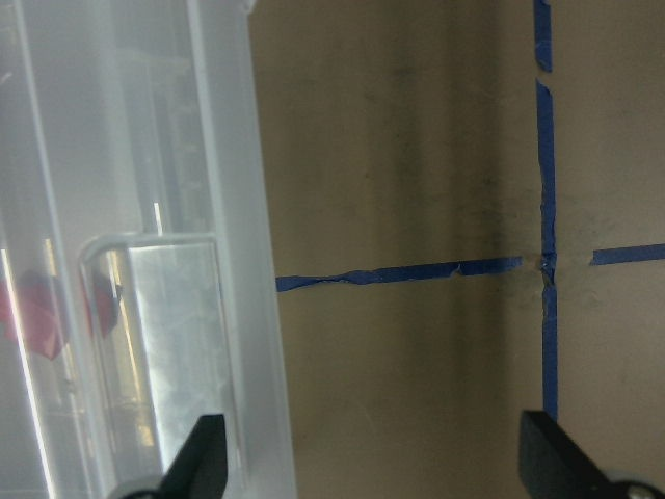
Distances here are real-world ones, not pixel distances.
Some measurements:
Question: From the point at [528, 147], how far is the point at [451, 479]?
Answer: 235 mm.

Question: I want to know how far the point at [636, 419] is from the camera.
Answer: 331 mm.

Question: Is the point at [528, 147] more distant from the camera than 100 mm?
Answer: Yes.

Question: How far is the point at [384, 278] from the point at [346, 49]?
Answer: 145 mm.

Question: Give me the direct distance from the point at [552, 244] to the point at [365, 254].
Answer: 121 mm.

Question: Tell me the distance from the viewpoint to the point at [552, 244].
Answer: 311 mm.

